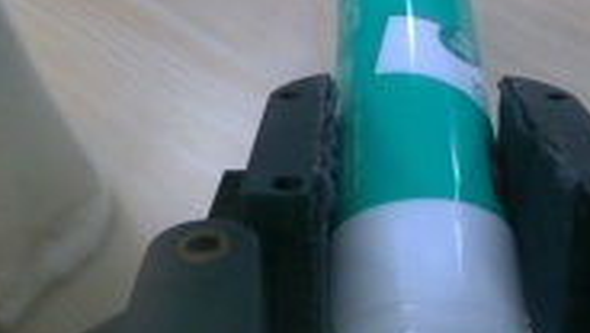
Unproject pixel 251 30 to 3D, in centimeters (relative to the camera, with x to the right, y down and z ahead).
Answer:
(-1.2, -3.7, 18.9)

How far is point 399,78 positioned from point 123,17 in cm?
11.8

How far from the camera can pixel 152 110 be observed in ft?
0.59

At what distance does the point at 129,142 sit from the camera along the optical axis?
0.582ft

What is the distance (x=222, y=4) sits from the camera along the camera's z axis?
194 millimetres

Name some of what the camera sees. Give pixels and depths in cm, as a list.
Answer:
- green-and-white glue stick (415, 142): 9.1 cm

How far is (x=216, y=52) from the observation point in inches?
7.36

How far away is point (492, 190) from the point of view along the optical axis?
90 mm

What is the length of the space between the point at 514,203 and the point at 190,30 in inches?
4.89

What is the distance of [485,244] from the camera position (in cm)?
8.3

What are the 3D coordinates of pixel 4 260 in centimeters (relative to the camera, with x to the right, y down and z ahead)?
(-5.5, 1.8, 14.0)

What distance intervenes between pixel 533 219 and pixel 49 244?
0.11 m

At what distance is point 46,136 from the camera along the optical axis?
0.441 ft

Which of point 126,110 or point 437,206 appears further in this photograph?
point 126,110

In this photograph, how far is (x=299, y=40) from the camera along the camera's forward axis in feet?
0.61

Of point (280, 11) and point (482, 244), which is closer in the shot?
point (482, 244)

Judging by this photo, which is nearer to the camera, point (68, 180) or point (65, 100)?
point (68, 180)

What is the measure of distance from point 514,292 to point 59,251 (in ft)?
0.35
